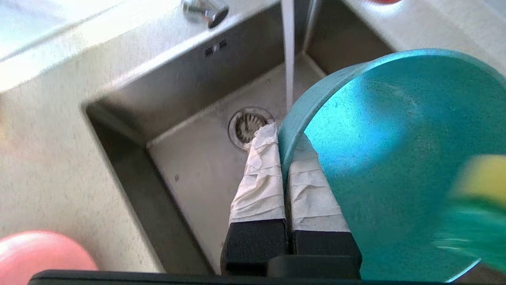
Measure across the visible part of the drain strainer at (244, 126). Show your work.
Actual span ≈ 11.0 cm
Edges: (231, 139), (263, 108)
Apparent span = √((263 − 231)² + (139 − 108)²) = 45 px
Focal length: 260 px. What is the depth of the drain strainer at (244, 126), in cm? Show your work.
Distance = focal length × actual span ÷ apparent span = 260 × 11.0 ÷ 45 = 63.6 cm
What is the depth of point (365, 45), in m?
0.503
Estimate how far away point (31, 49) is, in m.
0.395
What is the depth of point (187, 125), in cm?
61.7
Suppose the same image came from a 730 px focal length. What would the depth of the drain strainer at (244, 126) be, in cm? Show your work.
Distance = focal length × actual span ÷ apparent span = 730 × 11.0 ÷ 45 = 178.4 cm
